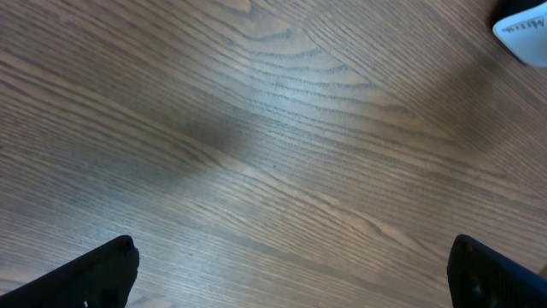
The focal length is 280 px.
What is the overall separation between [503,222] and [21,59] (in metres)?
0.542

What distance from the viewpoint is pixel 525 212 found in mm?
374

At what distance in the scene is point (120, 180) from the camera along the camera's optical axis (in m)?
0.235

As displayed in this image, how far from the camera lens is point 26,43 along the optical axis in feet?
0.645

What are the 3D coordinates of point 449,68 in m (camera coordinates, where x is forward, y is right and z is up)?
(0.289, 0.183, 0.090)

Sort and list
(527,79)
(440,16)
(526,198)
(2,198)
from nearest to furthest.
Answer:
(2,198), (440,16), (527,79), (526,198)

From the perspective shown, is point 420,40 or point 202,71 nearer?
point 202,71

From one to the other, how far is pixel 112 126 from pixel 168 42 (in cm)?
8.1

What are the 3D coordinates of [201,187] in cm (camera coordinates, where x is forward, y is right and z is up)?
(25.4, -6.8, -3.0)

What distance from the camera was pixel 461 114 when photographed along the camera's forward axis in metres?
0.307

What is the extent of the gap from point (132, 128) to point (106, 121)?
1.9 cm

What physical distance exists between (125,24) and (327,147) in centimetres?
20.1

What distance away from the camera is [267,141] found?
0.259m

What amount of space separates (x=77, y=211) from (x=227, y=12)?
0.208 m

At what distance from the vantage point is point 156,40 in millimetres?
216

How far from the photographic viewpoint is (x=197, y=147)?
0.244 meters

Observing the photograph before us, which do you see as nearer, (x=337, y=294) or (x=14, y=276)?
(x=14, y=276)

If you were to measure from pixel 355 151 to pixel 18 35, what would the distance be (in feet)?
0.950

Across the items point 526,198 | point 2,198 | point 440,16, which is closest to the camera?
point 2,198

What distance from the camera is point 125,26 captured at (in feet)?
0.685

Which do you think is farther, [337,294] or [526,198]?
[526,198]

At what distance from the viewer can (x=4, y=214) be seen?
0.722ft

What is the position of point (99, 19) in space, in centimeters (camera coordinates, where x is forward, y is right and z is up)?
(20.4, -13.1, 10.1)
